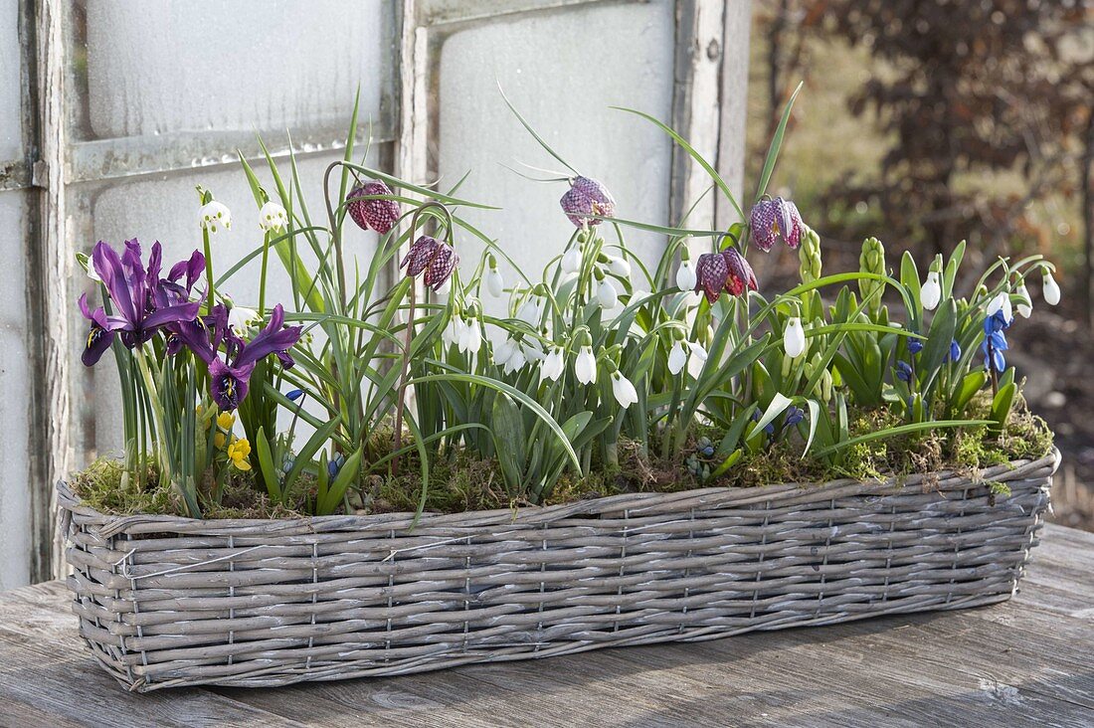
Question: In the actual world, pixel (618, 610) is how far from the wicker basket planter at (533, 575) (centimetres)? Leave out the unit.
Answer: 6.8

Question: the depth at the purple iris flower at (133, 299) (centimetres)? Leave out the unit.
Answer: 109.3

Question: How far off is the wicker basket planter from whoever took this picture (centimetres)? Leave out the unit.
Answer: 118.7

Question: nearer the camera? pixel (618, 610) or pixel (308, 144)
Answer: pixel (618, 610)

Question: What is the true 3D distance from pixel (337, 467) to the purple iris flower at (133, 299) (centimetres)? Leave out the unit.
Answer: 17.4

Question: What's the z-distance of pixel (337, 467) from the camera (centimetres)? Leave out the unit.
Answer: 119.0

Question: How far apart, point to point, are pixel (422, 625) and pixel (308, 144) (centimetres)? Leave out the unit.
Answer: 46.9

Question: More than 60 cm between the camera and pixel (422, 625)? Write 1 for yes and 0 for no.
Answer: 1

